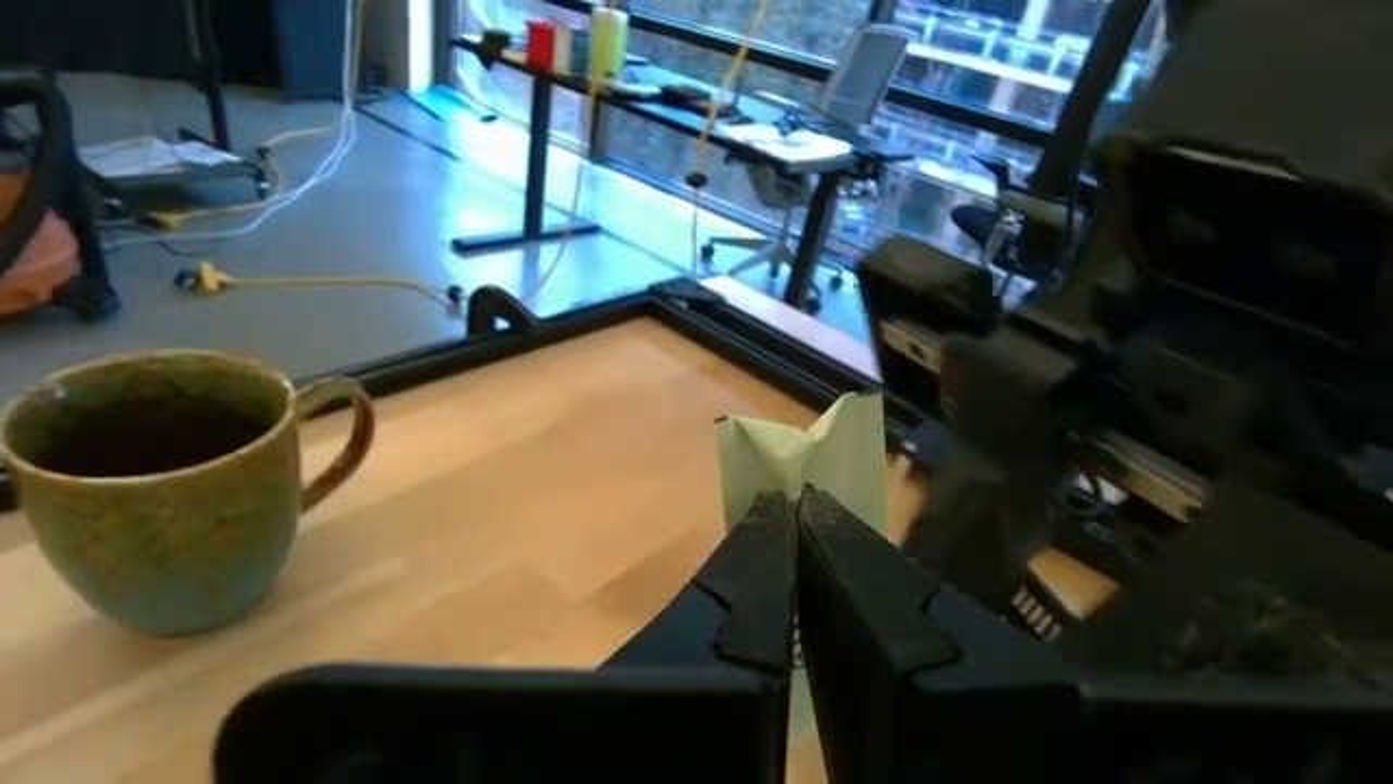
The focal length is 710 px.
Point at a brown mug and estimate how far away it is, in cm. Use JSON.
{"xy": [153, 480], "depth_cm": 27.1}
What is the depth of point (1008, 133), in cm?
329.8
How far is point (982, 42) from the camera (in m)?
3.270
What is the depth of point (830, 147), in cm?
226.7
